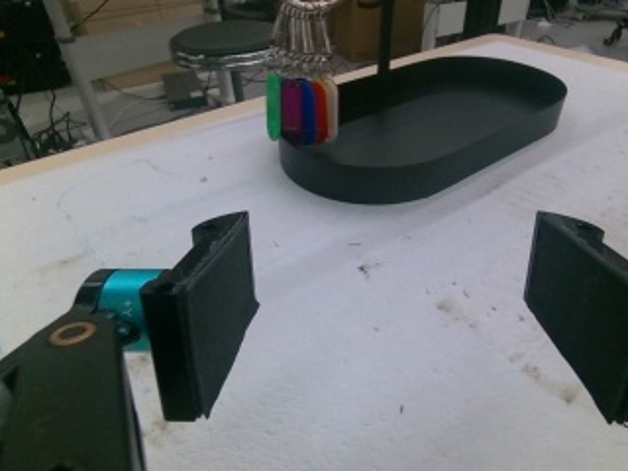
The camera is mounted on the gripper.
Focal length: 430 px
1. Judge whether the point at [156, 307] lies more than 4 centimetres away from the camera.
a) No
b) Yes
b) Yes
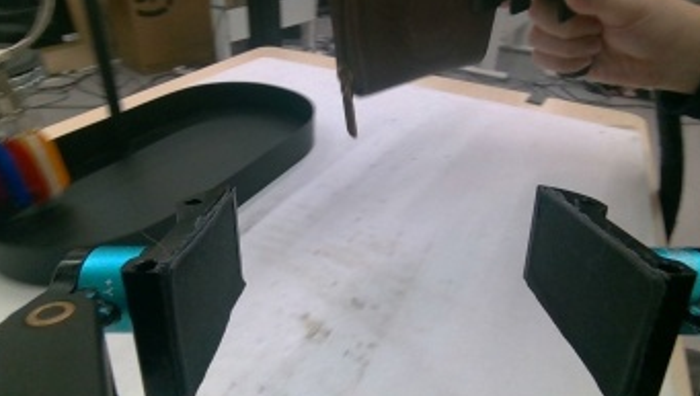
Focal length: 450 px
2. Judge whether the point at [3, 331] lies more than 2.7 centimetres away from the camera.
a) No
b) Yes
b) Yes
